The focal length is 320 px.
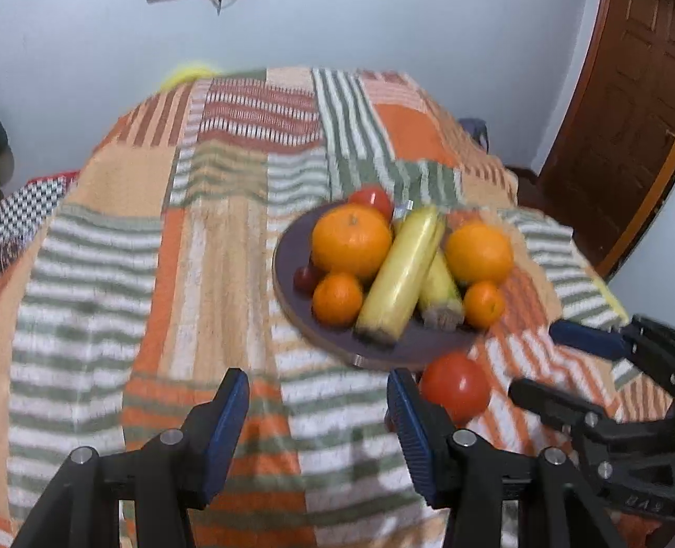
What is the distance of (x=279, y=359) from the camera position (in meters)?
0.214

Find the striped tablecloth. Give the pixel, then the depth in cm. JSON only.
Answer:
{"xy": [99, 291], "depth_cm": 21.5}

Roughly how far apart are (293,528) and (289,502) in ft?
0.055

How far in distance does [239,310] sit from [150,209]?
172 mm

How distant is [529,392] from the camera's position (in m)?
0.128

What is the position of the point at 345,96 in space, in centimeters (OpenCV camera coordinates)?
(1.8, -31.3, 50.5)

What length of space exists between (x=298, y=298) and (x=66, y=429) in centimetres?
20.8

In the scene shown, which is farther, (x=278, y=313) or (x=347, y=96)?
(x=347, y=96)

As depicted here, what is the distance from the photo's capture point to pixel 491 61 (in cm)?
124.8

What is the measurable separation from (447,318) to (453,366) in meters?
0.062

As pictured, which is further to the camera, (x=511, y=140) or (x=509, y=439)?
(x=511, y=140)

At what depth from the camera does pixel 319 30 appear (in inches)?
38.47

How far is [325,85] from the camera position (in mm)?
515

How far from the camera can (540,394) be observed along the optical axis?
4.83 inches

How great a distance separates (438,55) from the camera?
1177mm

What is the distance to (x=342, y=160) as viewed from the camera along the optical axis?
1.341 ft

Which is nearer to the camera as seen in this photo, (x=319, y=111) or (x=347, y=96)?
(x=319, y=111)

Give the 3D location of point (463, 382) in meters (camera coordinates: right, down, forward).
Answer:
(0.076, 0.064, 0.174)
